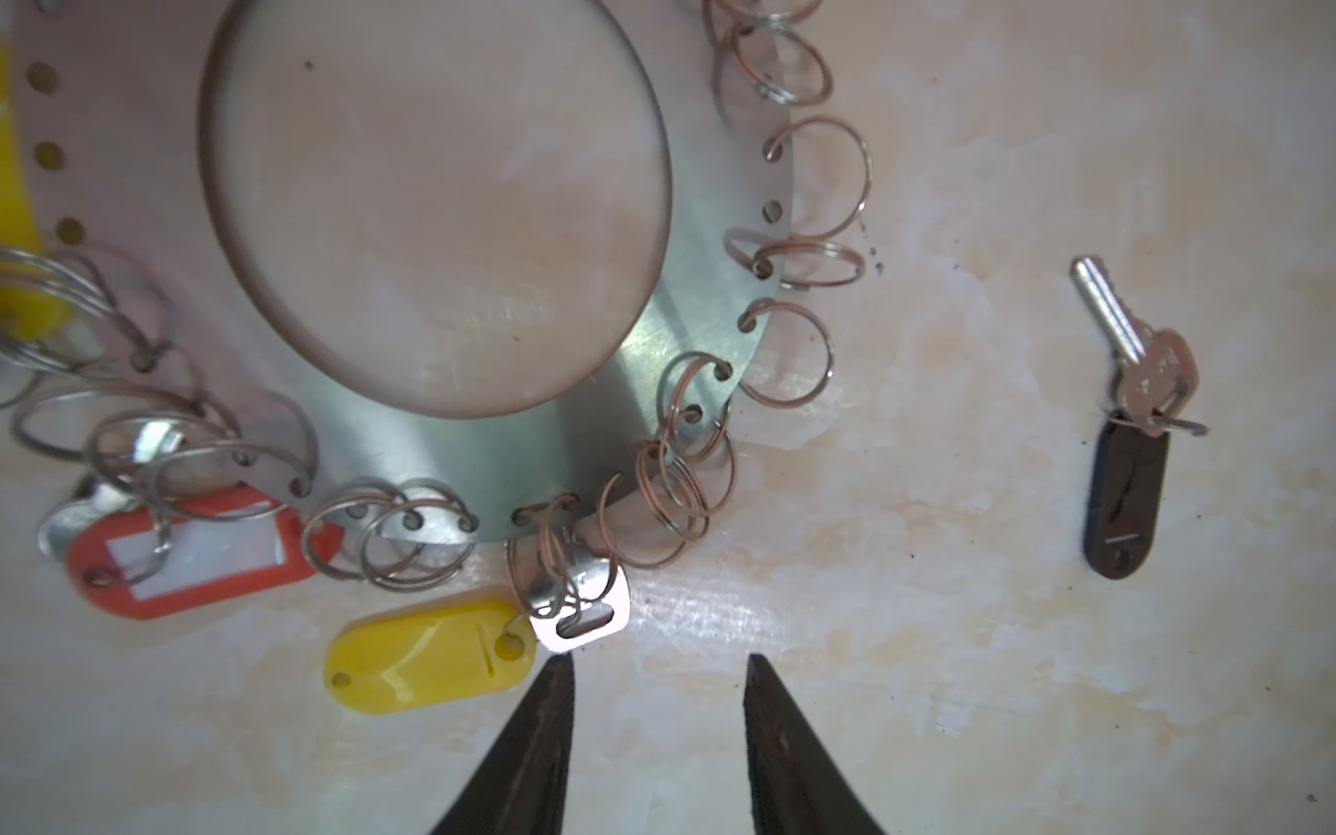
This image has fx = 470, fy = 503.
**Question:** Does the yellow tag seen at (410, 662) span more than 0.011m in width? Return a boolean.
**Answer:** true

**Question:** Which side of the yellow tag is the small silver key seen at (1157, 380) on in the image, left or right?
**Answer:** right

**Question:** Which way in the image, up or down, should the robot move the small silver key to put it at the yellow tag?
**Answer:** down

